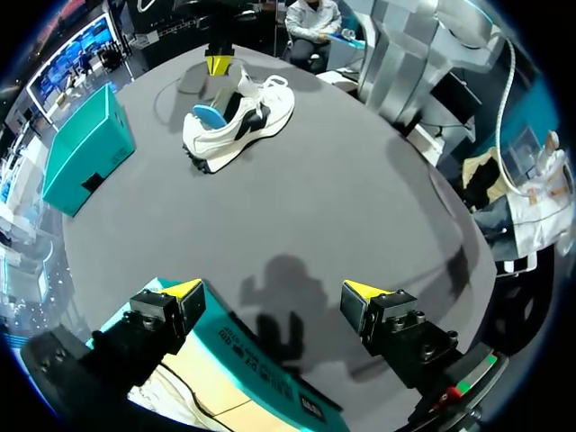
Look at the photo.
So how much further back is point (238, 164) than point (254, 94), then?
6.8 cm
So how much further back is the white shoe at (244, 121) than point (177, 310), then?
24.5 cm
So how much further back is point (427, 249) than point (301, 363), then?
7.7 cm
